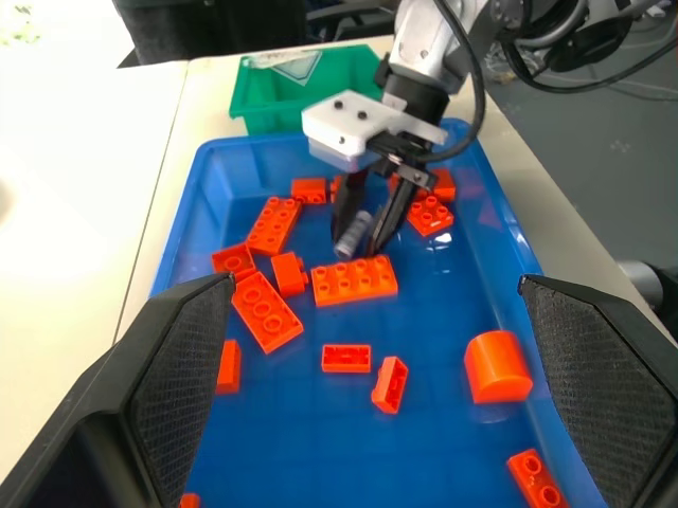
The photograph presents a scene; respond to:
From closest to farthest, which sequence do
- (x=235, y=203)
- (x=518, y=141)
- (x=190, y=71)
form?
1. (x=235, y=203)
2. (x=518, y=141)
3. (x=190, y=71)

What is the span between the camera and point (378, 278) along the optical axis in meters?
0.30

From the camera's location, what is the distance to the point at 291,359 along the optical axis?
272 mm

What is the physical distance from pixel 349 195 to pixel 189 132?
0.886ft

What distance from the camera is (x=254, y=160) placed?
364 mm

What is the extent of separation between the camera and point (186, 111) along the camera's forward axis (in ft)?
1.70

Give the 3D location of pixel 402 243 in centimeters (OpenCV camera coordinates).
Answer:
(4.8, -1.0, 33.2)

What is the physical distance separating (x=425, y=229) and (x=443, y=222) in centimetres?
1.6

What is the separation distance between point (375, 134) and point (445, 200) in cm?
13.1

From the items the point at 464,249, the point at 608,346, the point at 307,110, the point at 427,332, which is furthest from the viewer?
the point at 464,249

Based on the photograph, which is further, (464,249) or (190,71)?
(190,71)

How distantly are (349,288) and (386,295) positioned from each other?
0.03 m

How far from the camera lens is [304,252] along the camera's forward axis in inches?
13.06

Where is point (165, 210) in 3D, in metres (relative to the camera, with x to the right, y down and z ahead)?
(-0.164, -0.044, 0.388)

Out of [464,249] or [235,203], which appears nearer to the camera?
[464,249]

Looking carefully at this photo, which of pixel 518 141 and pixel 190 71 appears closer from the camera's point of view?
pixel 518 141

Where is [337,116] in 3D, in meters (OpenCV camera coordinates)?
(-0.002, -0.082, 0.245)

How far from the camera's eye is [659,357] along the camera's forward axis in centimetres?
6.3

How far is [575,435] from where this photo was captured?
0.08m

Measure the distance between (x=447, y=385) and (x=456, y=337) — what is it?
35mm

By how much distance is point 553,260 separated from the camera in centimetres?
31.7

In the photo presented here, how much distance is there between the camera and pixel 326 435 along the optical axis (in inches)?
9.48

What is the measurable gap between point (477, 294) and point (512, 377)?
82 mm
